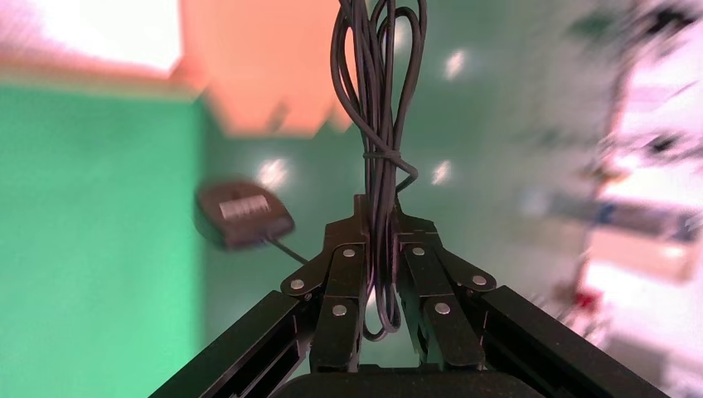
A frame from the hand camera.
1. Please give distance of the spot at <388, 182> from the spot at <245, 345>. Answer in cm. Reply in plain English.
distance from the spot at <388, 182> to the spot at <245, 345> is roughly 7.5 centimeters
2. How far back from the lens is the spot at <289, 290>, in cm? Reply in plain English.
In camera coordinates, the spot at <289, 290> has a depth of 9.9 centimeters.
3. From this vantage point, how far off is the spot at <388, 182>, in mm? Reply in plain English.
The estimated depth of the spot at <388, 182> from the camera is 133 millimeters.
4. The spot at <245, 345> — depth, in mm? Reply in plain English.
The spot at <245, 345> appears at a camera distance of 80 millimeters.
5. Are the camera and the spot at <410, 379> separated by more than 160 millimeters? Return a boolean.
False
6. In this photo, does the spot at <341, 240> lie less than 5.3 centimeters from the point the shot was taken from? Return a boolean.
False
